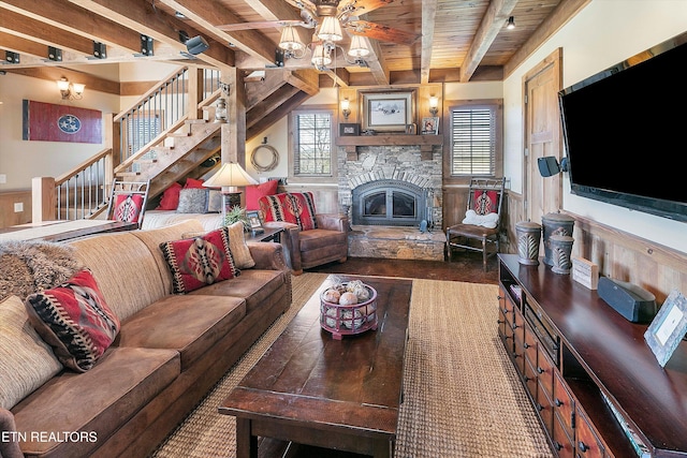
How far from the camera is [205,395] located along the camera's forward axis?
2229 mm

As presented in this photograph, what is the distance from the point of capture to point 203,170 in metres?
6.84

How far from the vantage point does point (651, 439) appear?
1033 mm

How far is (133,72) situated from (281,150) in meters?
3.35

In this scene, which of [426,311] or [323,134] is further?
[323,134]

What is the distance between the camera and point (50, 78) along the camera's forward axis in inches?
242

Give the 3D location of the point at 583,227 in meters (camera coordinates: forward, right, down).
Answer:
(2.90, 1.75, -0.01)

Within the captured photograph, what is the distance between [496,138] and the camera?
5.99 metres

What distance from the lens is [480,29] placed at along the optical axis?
3.96m

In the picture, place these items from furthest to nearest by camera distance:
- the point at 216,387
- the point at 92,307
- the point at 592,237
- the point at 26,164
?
the point at 26,164, the point at 592,237, the point at 216,387, the point at 92,307

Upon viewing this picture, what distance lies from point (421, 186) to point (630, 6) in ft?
13.2

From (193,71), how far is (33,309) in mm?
5065

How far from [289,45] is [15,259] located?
205cm

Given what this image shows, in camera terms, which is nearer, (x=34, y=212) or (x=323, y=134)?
(x=34, y=212)

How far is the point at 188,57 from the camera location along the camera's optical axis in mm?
4320

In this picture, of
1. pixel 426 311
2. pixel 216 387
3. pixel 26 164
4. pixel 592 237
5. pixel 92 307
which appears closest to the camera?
pixel 92 307

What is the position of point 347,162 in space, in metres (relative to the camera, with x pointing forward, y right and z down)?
(6.36, 0.06, -1.07)

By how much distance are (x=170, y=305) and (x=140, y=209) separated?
2.82m

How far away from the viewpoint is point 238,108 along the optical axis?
4949 mm

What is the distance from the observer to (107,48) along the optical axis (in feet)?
14.6

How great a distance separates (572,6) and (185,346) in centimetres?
364

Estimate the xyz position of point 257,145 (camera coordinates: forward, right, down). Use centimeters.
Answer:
(677, -147, -143)

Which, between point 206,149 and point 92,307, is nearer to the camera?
point 92,307
